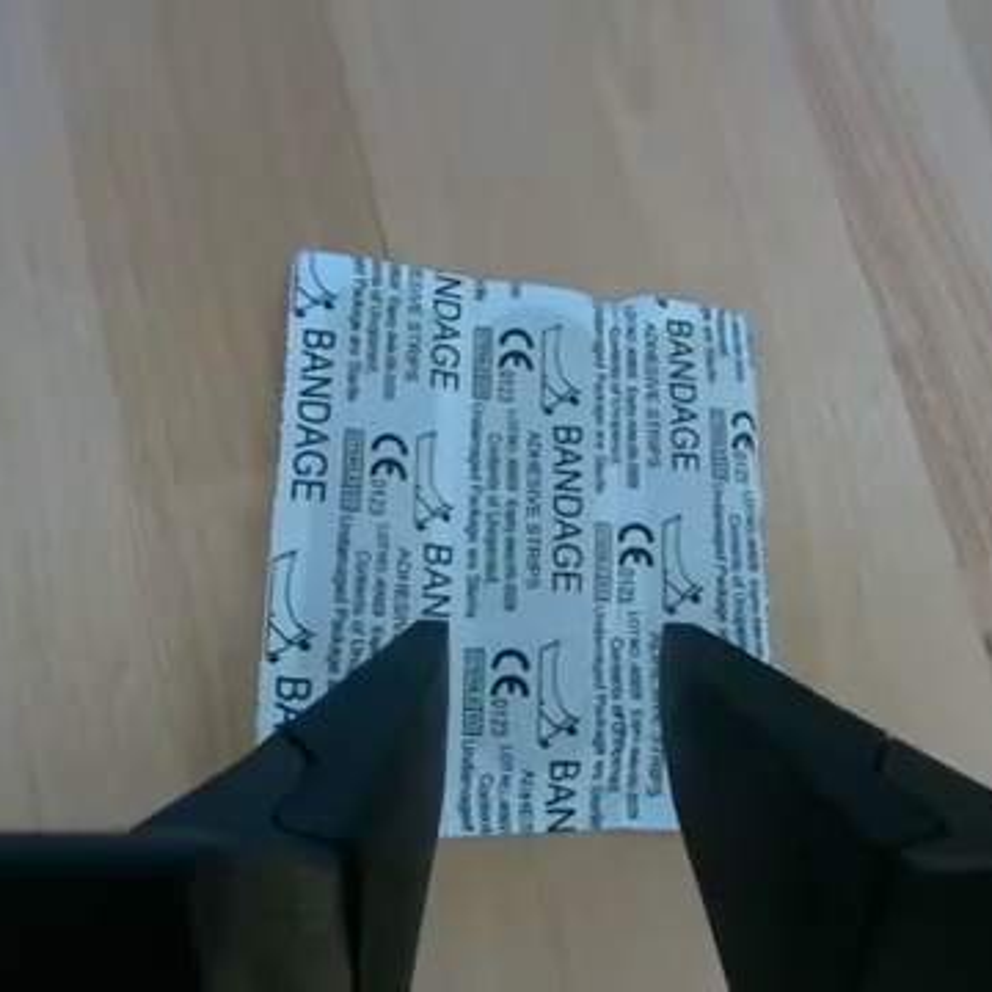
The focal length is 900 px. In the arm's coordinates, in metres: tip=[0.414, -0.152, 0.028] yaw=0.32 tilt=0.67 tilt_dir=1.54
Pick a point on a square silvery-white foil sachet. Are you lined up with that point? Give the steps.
Square silvery-white foil sachet: pixel (516, 538)
Going straight down, the gripper lands at: (482, 680)
Error right in the image ≈ 0.005 m
Error up in the image ≈ 0.022 m
Image right, in the arm's axes = (cos(yaw), sin(yaw)) = (cos(0.32), sin(0.32)) = (0.949, 0.315)
Image up, in the arm's axes = (-sin(yaw), cos(yaw)) = (-0.315, 0.949)
Move = error right × image right + error up × image up = 0.005 × (0.949, 0.315) + 0.022 × (-0.315, 0.949) = (-0.002, 0.022) m
Goal = tip + move = (0.414, -0.152) + (-0.002, 0.022) = (0.412, -0.130) m
Length of the move = √((-0.002)² + 0.022²) = 0.022 m
Lined up (within 0.02 m)? 0.022 ≥ 0.02, so no
